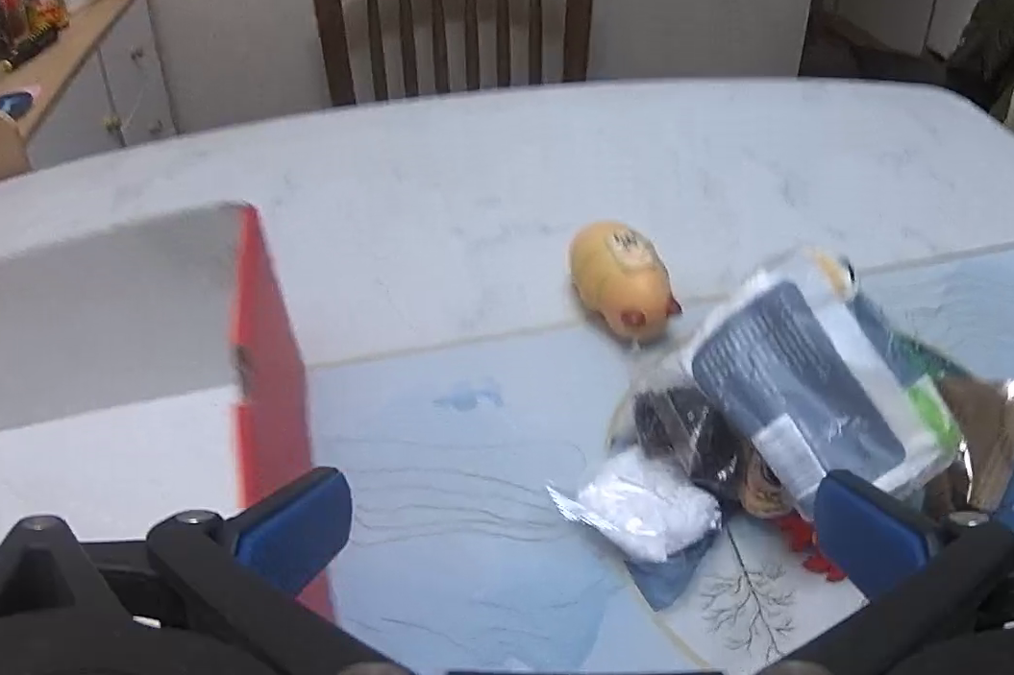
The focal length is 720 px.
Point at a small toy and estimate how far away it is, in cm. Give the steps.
Position in the image: (621, 279)
Opposite edges: (592, 225), (652, 340)
Apparent span = sqrt((652 - 592)^2 + (340 - 225)^2) = 130 px
True span ≈ 7.2 cm
Depth = focal length * true span / apparent span = 720 * 7.2 / 130 = 39.9 cm
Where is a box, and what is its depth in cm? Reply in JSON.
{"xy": [119, 379], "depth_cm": 31.9}
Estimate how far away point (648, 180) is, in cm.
51.7
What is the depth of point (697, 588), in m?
0.28
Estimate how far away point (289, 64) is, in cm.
112.4
